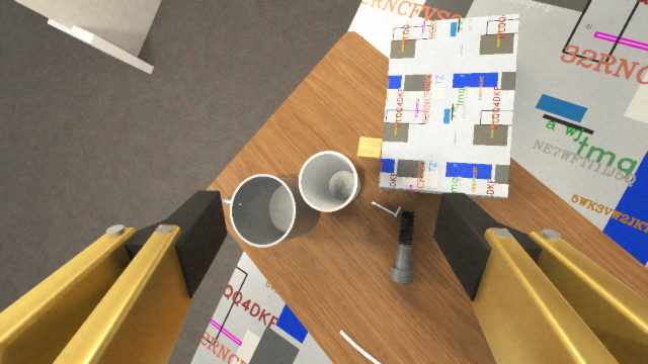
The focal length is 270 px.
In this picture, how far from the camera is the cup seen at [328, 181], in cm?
42.7
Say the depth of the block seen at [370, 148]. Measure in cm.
39.8
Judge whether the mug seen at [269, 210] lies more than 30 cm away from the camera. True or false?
true
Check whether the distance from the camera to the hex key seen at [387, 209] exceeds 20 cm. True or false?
true
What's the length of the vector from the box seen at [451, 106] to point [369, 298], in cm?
28.8
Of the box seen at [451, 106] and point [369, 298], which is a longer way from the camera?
point [369, 298]
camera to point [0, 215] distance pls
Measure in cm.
175.7
